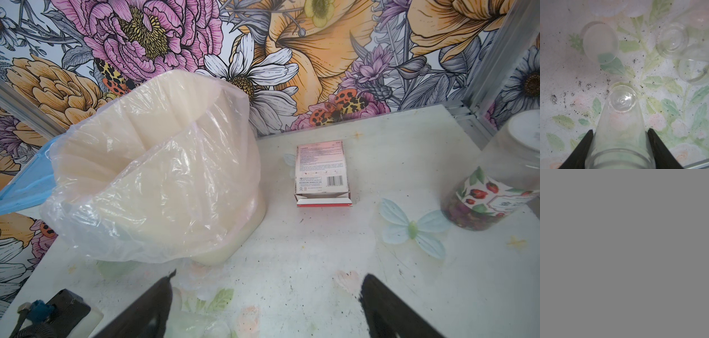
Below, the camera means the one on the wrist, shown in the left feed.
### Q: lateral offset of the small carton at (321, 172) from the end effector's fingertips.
right 11.2 cm

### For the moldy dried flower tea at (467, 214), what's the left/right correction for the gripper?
right 30.2 cm

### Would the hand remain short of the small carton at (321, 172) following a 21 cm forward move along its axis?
yes

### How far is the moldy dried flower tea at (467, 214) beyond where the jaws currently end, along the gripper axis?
17.0 cm

